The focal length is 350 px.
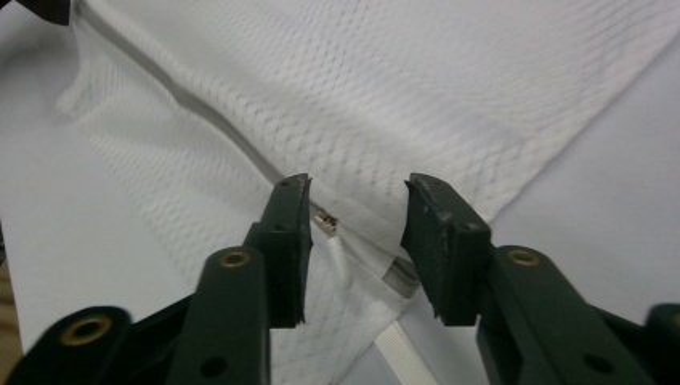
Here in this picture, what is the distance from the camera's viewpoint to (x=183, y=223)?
0.588 feet

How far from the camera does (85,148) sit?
0.778ft

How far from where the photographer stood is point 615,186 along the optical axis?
0.410ft

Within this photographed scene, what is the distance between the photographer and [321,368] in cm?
12.8

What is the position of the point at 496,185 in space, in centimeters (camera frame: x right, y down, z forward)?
(6.2, -0.3, 13.6)

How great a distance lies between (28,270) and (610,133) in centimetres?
30.5

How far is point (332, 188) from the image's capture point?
0.155 metres

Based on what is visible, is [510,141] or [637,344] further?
[510,141]

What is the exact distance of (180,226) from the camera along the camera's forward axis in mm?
179

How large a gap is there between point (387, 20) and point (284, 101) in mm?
73

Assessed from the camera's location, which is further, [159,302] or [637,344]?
[159,302]

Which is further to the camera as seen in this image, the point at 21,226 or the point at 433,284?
the point at 21,226

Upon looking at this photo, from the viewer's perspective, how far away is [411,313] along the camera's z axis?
125 millimetres

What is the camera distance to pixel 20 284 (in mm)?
201

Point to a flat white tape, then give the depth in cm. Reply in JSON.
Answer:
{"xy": [401, 353], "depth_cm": 12.1}

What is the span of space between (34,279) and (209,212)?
0.117 metres

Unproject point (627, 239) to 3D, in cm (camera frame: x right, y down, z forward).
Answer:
(9.6, 1.6, 11.6)

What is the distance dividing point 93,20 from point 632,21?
34.2 cm
